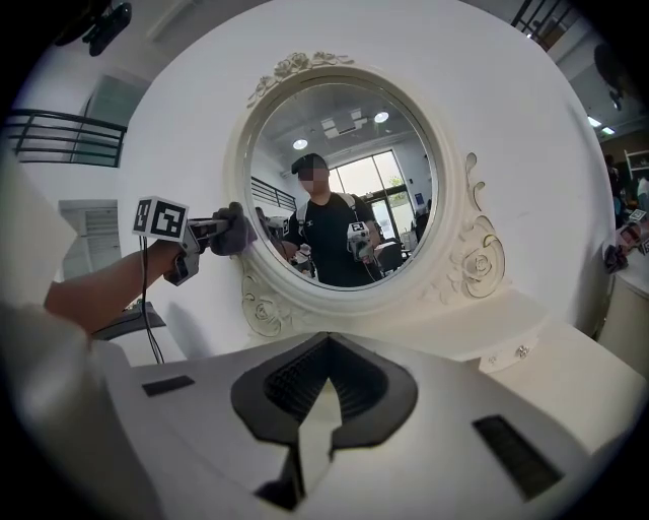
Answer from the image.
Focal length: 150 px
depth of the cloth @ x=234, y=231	322 millimetres.
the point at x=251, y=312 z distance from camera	375 millimetres.
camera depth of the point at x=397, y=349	76 millimetres.
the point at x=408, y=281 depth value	276 millimetres.
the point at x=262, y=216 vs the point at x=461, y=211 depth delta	167 millimetres.
